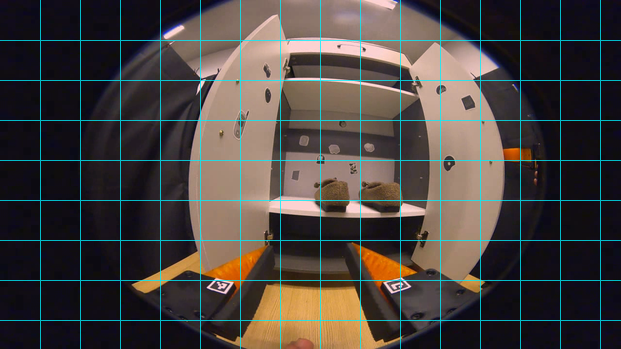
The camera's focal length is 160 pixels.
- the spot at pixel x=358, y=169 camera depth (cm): 70.2
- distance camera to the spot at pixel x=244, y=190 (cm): 27.5
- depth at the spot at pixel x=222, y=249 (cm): 18.9
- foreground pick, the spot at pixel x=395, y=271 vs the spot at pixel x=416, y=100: spot at pixel x=395, y=271
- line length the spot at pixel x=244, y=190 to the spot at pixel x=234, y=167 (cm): 6.4
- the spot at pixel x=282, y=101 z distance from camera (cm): 50.5
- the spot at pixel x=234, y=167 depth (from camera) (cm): 23.0
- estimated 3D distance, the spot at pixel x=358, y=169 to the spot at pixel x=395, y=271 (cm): 65.3
